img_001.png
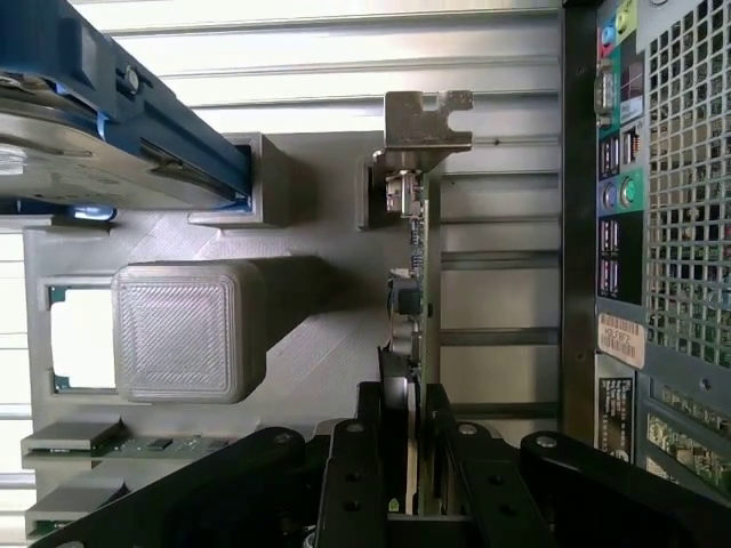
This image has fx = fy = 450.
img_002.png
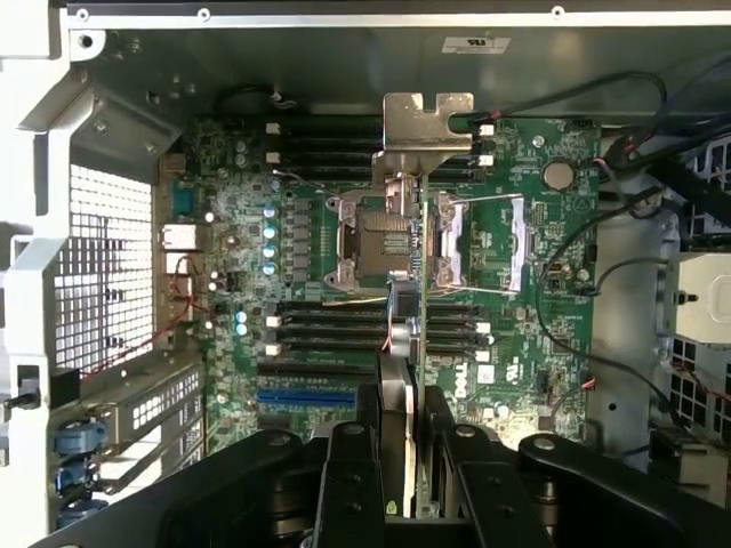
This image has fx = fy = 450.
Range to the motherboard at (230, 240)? 32.4 centimetres
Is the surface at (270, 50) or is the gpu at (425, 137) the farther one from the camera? the surface at (270, 50)
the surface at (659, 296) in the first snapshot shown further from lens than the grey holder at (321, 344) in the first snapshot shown no
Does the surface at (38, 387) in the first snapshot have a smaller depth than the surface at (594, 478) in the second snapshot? no
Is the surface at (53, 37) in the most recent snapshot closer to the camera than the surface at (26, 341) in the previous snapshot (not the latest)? yes
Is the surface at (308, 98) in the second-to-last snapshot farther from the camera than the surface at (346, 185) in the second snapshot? no
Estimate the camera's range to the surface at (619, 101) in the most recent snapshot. 27.4 centimetres
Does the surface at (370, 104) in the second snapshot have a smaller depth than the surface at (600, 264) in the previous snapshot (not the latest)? no
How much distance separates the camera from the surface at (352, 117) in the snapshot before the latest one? 23.2 centimetres
